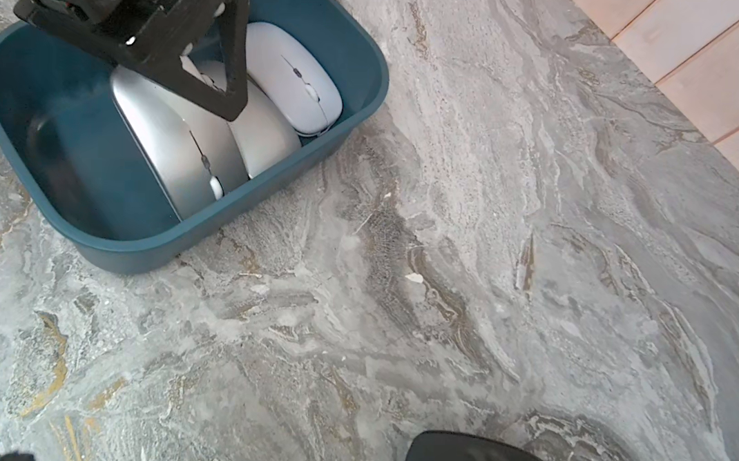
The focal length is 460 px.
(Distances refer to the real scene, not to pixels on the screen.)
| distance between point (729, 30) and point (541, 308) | 34.6 cm. |
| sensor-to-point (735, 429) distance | 39.6 cm. |
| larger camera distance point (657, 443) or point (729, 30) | Point (729, 30). |
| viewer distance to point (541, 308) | 37.7 cm. |
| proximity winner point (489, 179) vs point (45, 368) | Point (45, 368). |
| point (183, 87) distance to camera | 18.6 cm. |
